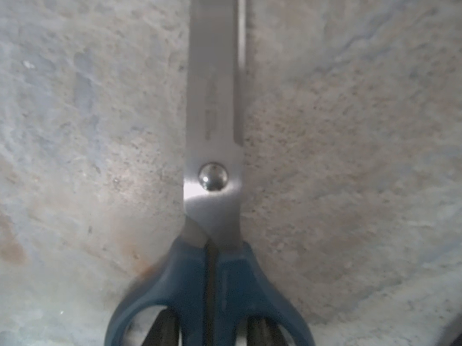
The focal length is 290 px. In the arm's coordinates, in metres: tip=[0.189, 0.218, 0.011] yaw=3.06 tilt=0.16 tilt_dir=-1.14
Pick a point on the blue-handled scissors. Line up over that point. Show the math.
Blue-handled scissors: at (215, 287)
Going straight down, the gripper lands at: (218, 314)
Gap right in the image ≈ 0.000 m
Gap up in the image ≈ 0.018 m
Image right, in the arm's axes = (cos(yaw), sin(yaw)) = (cos(3.06), sin(3.06)) = (-0.997, 0.082)
Image up, in the arm's axes = (-sin(yaw), cos(yaw)) = (-0.082, -0.997)
Move = gap right · image right + gap up · image up = 0.000 · (-0.997, 0.082) + 0.018 · (-0.082, -0.997) = (-0.001, -0.018) m
Target = tip + move = (0.189, 0.218) + (-0.001, -0.018) = (0.188, 0.200) m
Length of the move = √((-0.001)² + (-0.018)²) = 0.018 m
Lined up before moving (within 0.02 m)? 0.018 < 0.02, so yes
